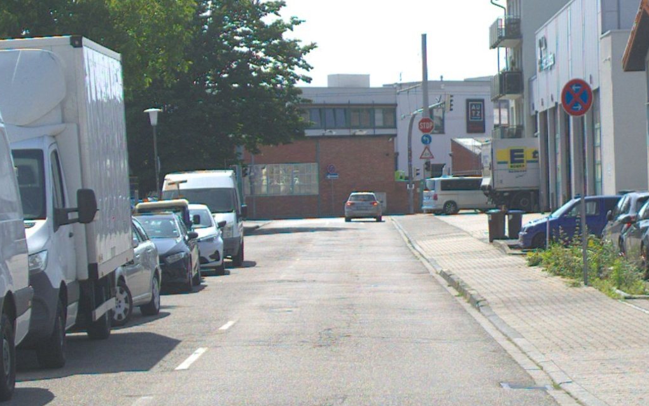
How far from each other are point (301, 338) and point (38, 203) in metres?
6.77

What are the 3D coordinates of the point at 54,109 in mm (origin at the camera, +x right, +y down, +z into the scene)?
(-2685, -920, 21786)

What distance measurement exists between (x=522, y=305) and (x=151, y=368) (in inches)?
391

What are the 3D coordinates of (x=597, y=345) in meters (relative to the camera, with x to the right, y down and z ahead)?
(2.85, 1.48, 22.68)

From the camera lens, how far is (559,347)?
2278 centimetres

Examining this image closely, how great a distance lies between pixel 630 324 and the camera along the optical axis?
25512mm

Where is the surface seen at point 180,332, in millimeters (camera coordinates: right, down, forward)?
(-1780, 1590, 26992)

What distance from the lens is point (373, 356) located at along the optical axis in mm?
22188

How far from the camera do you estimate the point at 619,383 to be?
18794 millimetres

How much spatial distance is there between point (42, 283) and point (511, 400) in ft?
13.2

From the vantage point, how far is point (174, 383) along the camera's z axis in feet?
64.3

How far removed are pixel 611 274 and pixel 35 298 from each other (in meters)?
18.0

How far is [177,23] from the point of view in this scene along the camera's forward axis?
59.4 metres

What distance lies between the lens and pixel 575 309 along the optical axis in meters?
29.1

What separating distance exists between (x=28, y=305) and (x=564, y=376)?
17.1ft

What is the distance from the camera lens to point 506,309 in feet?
99.3

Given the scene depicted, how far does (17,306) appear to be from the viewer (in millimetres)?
16968

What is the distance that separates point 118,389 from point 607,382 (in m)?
4.28
